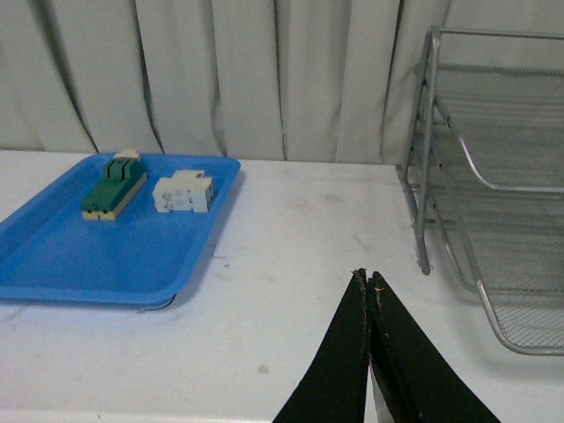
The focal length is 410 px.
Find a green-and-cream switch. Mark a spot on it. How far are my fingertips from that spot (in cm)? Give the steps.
Where the fingertips would meet: pixel (359, 271), depth ≈ 10.2 cm
Green-and-cream switch: pixel (113, 187), depth ≈ 59.6 cm
Ahead = object depth − fingertip depth = 59.6 − 10.2 = 49.4 cm
Right of the fingertips ≈ -32.1 cm
Down from the fingertips ≈ -1.9 cm
Total distance = √(ahead² + right² + down²) = √(49.4² + (-32.1)² + (-1.9)²) = 58.9 cm
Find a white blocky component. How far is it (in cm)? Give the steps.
Position in the image: (181, 193)
Opposite edges: (153, 191), (213, 191)
Span in the image = 213 − 153 = 60 px
Real span ≈ 8.3 cm
Depth = focal length × real span / span in the image = 410 × 8.3 / 60 = 56.7 cm
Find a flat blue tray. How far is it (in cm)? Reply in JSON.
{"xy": [61, 261], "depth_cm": 49.5}
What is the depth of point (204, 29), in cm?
60.6
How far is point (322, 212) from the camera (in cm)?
60.6
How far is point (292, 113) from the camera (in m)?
0.675
